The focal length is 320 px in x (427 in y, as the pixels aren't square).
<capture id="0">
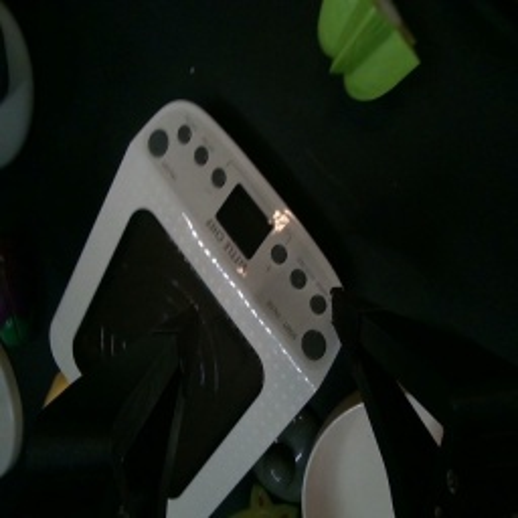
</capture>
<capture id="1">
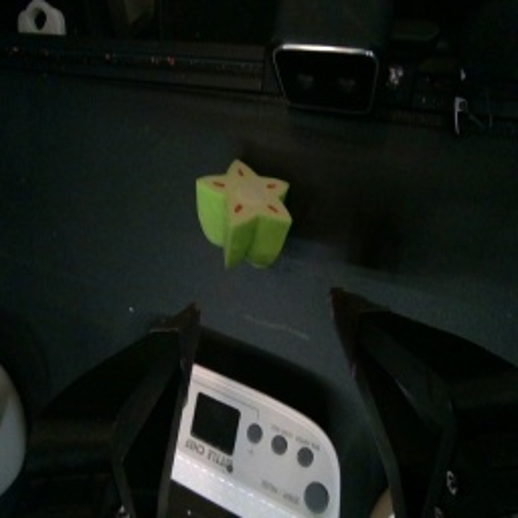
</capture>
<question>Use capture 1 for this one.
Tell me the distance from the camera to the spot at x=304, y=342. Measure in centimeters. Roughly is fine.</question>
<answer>19</answer>
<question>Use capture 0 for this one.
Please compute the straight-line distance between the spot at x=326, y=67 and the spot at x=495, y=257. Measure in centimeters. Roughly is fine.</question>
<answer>12</answer>
